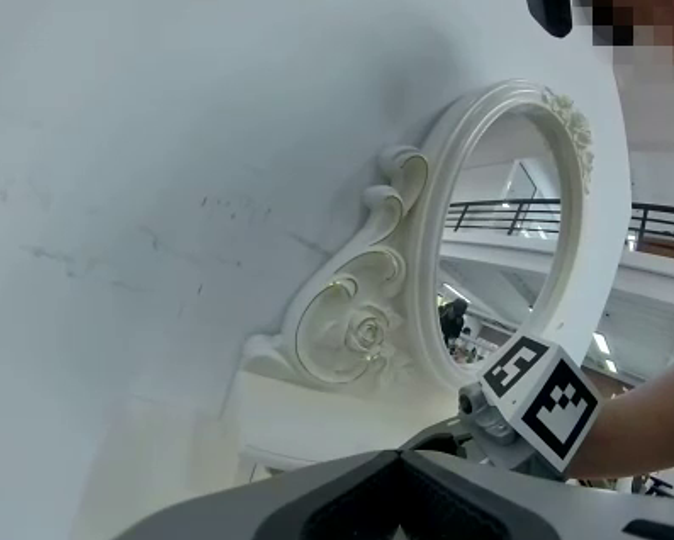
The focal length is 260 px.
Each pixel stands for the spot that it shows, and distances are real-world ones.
- What is the distance between the spot at pixel (x=438, y=386) and the spot at pixel (x=340, y=92), measured point to point? Round it. Tell me briefly.
- Roughly 45 centimetres.
- which one closer to camera, the spot at pixel (x=438, y=386) or the spot at pixel (x=316, y=109)? Tell me briefly.
- The spot at pixel (x=316, y=109), I think.
- what depth is the spot at pixel (x=340, y=92) at
Round it. Tell me briefly.
- Looks like 31 centimetres.
- At what distance from the camera does the spot at pixel (x=404, y=141) appear? Round it. Tell me briefly.
- Roughly 34 centimetres from the viewpoint.
- Which is nearer to us in this shot, the spot at pixel (x=406, y=345) or the spot at pixel (x=576, y=343)? Answer in a sentence.
- Pretty sure it's the spot at pixel (x=406, y=345).
- Camera distance of the spot at pixel (x=175, y=365)? Round it. Tell me briefly.
- 29 centimetres, roughly.
- Measure how far the spot at pixel (x=576, y=343) and the spot at pixel (x=404, y=141) are from each other. Round it. Tell me briefly.
- Around 91 centimetres, point to point.
